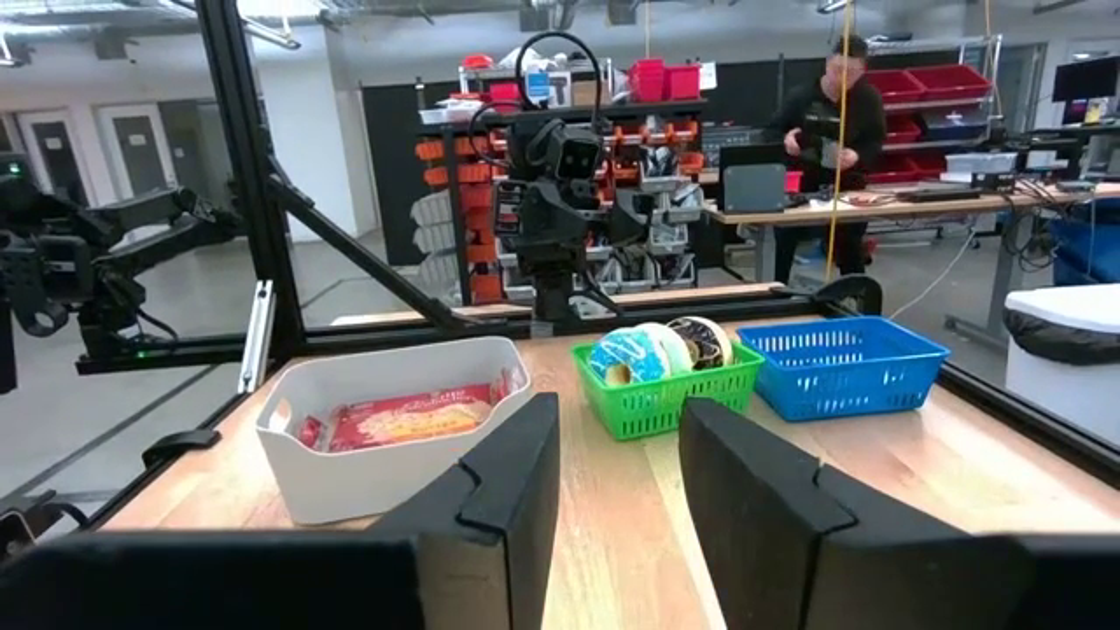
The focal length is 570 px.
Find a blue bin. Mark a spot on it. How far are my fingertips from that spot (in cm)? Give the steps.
Where the fingertips would meet: at (618, 415), depth ~ 10.9 cm
Blue bin: at (849, 366), depth ~ 47.0 cm
Forward = object depth - fingertip depth = 47.0 - 10.9 = 36.1 cm
Right of the fingertips ~ 22.9 cm
Down from the fingertips ~ 2.1 cm
Straight-line distance = sqrt(forward**2 + right**2 + down**2) = sqrt(36.1**2 + 22.9**2 + 2.1**2) = 42.8 cm
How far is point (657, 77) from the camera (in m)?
2.24
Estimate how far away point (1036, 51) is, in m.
4.47
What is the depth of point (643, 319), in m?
0.77
